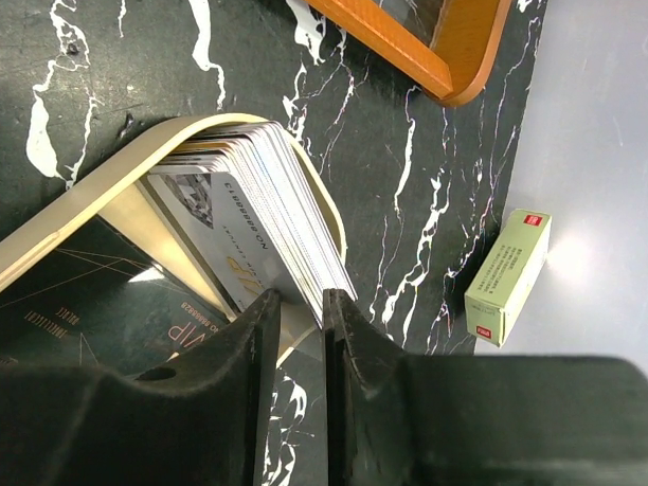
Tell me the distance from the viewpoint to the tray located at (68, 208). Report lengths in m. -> approximately 0.127 metres
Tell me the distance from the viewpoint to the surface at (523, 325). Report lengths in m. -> approximately 0.412 metres
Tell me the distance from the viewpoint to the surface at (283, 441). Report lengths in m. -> approximately 0.259 metres
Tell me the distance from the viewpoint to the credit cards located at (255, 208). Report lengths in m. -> approximately 0.132 metres
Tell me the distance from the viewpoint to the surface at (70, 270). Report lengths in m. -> approximately 0.147 metres
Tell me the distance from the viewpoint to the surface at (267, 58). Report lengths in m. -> approximately 0.191 metres
